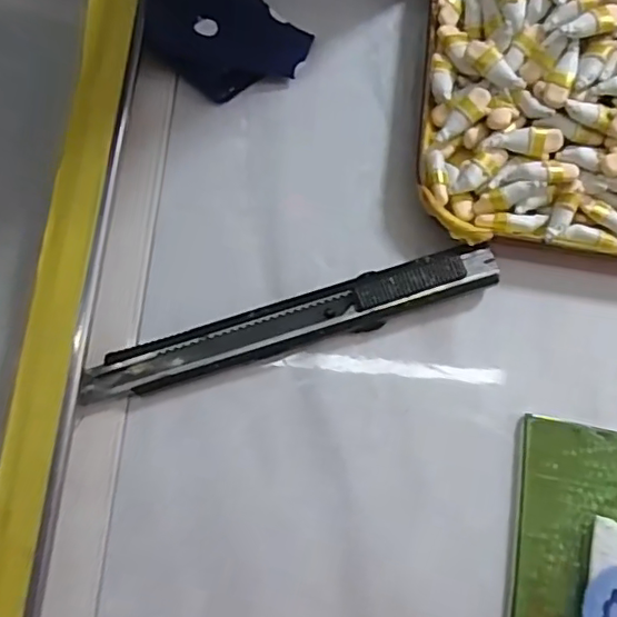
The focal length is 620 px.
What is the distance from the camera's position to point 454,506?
187mm

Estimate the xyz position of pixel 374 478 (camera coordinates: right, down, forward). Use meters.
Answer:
(0.020, 0.052, 0.187)

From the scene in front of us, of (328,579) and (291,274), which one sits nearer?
(328,579)

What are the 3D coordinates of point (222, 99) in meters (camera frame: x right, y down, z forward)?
(-0.029, -0.072, 0.214)

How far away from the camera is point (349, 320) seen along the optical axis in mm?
193

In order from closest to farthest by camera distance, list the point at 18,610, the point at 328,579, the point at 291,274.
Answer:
1. the point at 18,610
2. the point at 328,579
3. the point at 291,274

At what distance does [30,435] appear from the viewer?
0.169 meters

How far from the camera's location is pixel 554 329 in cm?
19.8

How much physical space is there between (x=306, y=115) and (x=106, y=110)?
0.215 feet

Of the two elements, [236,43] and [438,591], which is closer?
[438,591]

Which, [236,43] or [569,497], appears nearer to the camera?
[569,497]

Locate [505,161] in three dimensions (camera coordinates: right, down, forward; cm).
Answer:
(6.4, -4.8, 19.8)

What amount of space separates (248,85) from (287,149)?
0.090ft

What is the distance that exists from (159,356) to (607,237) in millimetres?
145

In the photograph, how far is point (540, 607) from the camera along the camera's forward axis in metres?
0.177

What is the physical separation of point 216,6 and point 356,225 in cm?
9.0

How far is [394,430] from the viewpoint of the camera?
190 millimetres

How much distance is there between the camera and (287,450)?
189mm

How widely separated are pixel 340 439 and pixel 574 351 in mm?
81

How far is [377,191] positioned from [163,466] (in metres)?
0.111

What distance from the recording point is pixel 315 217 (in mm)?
206

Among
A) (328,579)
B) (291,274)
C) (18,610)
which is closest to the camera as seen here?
(18,610)

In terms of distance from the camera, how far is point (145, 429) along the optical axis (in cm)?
19.0
